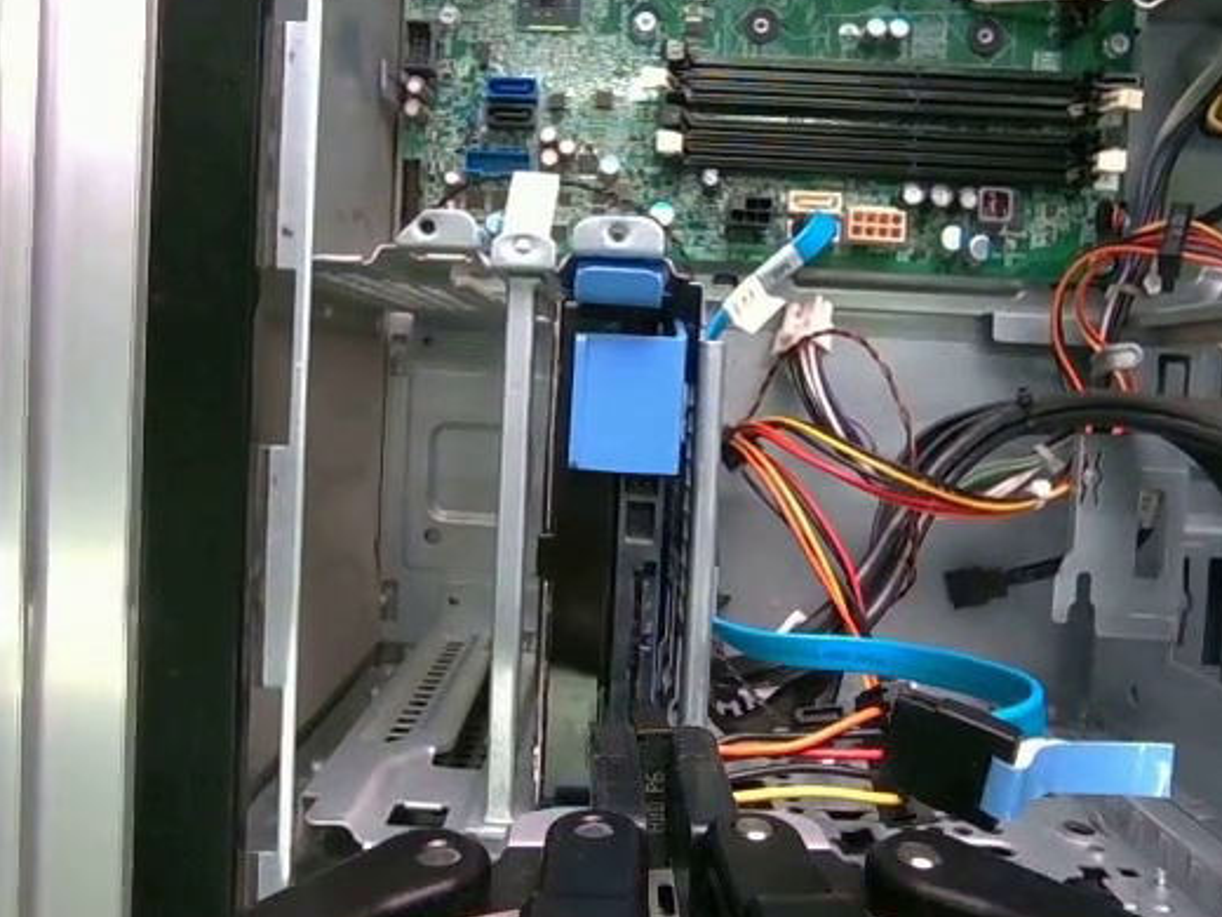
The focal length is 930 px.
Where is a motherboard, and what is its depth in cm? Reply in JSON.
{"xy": [729, 31], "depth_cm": 31.0}
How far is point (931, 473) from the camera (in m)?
0.28
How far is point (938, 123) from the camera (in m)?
0.31
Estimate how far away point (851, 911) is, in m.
0.09
